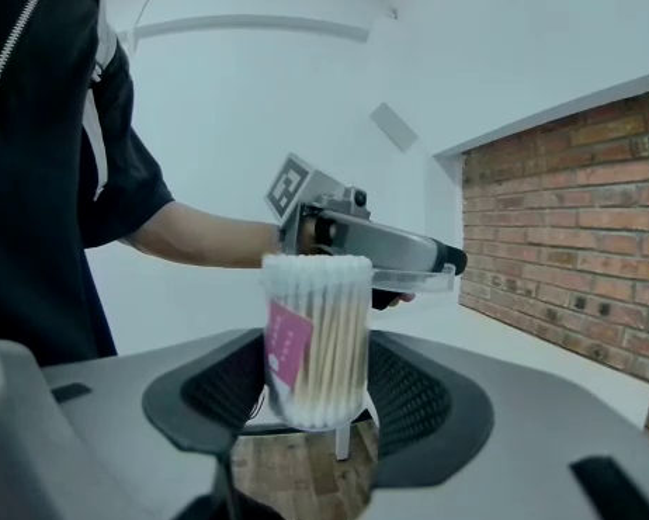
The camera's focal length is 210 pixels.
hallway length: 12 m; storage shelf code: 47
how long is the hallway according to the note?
12 m
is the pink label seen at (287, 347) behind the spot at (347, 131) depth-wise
No.
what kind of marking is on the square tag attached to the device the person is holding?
it has a blocky black and white pattern, like a printed marker.
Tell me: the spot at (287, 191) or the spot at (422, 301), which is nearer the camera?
spot at (287, 191)
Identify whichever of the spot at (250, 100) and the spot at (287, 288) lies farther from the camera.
spot at (250, 100)
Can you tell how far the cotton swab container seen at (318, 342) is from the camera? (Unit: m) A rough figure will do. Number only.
0.08
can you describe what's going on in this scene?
a clear tub of cotton swabs sits between the dark jaws of a gripper in the foreground. behind it, a person in a dark short-sleeved top is holding another device with a black and white square marker on it. the room has white walls, a section of brick and a wood-look floor.
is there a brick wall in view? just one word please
yes
